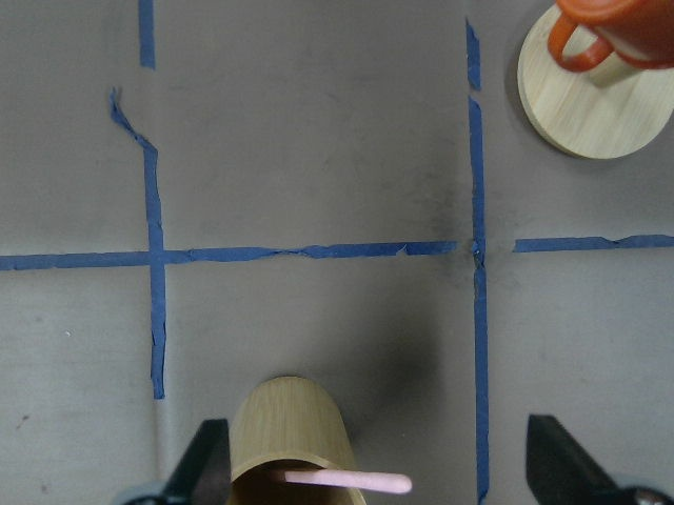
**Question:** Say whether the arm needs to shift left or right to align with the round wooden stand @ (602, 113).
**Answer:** Looks like right.

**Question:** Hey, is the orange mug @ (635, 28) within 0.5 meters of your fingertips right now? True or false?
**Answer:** True

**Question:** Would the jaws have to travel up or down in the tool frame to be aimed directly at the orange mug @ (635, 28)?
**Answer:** Shift up.

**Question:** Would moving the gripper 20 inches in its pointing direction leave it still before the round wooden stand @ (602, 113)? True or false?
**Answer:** False

